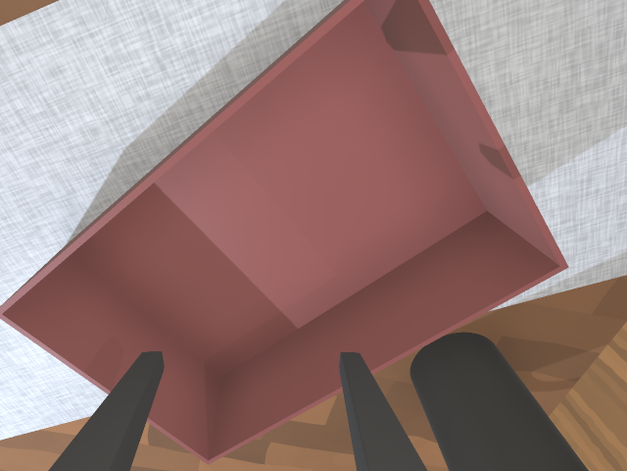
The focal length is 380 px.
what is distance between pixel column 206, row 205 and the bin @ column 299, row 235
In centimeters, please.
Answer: 6.2 centimeters
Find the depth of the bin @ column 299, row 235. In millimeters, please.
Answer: 243 millimeters
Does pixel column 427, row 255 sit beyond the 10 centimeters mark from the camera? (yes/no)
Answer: Yes
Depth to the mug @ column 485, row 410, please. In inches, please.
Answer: 9.3 inches
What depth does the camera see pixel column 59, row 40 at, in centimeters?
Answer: 18.3 centimeters
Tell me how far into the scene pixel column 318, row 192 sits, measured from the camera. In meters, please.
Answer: 0.231 meters
